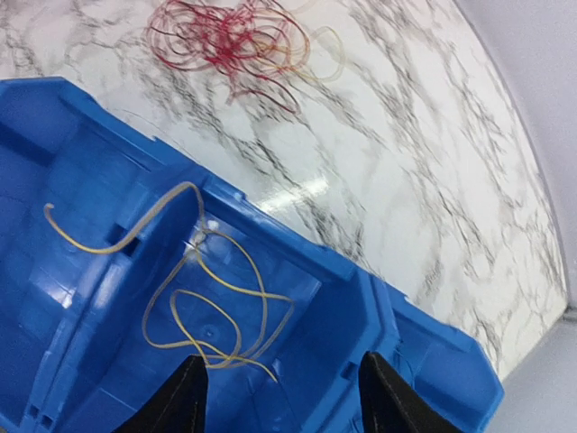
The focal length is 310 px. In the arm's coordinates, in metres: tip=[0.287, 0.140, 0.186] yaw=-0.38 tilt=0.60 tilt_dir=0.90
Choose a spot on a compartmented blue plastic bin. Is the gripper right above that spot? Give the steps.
Compartmented blue plastic bin: at (78, 363)
Where the gripper would land: (244, 297)
Offset right in the picture ~ -0.105 m
Offset up in the picture ~ -0.026 m
Picture right, in the arm's axes = (cos(yaw), sin(yaw)) = (cos(-0.38), sin(-0.38)) = (0.929, -0.371)
Picture up, in the arm's axes = (-sin(yaw), cos(yaw)) = (0.371, 0.929)
Move = offset right * picture right + offset up * picture up = -0.105 * (0.929, -0.371) + (-0.026) * (0.371, 0.929) = (-0.107, 0.015) m
Target = tip + move = (0.287, 0.140) + (-0.107, 0.015) = (0.180, 0.155) m
Length of the move = sqrt((-0.107)**2 + 0.015**2) = 0.108 m
Lined up (within 0.02 m)? 0.108 >= 0.02, so no
